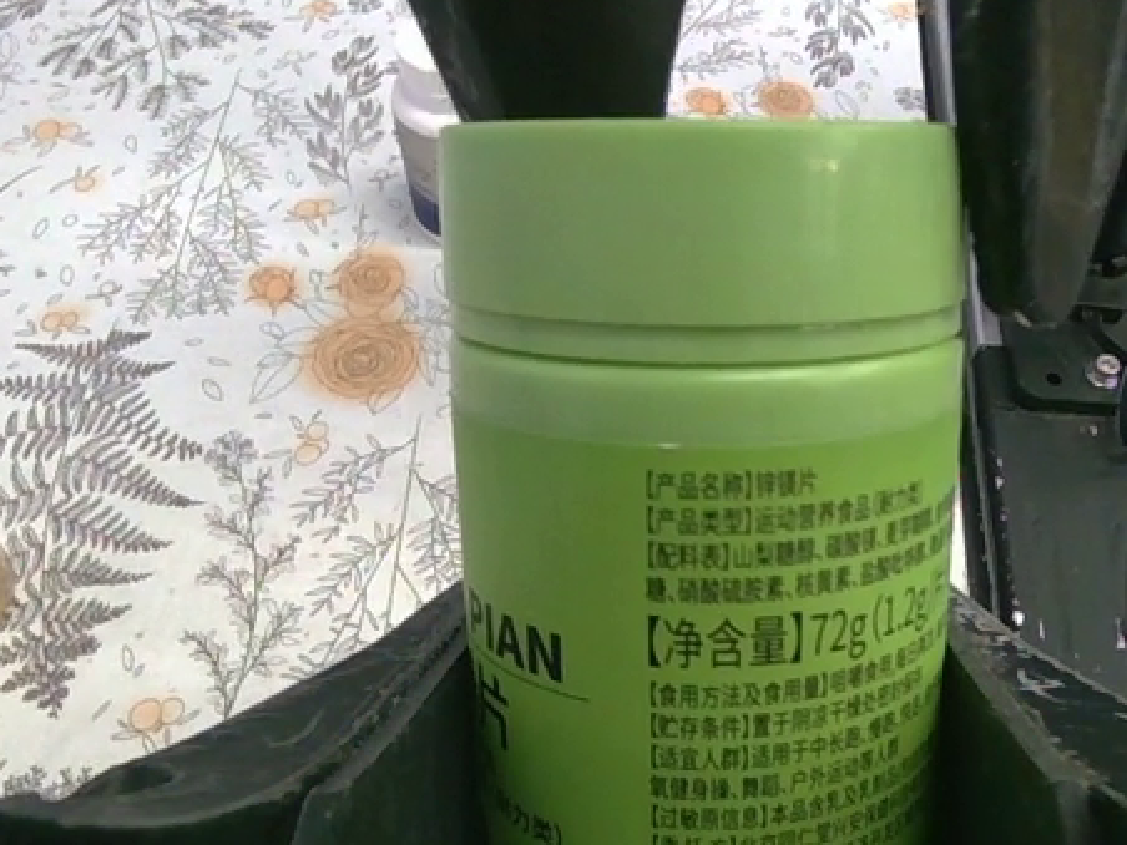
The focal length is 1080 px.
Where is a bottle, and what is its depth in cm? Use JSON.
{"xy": [706, 267], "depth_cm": 8.0}
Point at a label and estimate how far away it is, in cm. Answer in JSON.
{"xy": [706, 589], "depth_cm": 8.7}
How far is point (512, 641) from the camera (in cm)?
9.5
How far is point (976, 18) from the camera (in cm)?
8.4
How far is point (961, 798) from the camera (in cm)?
10.6
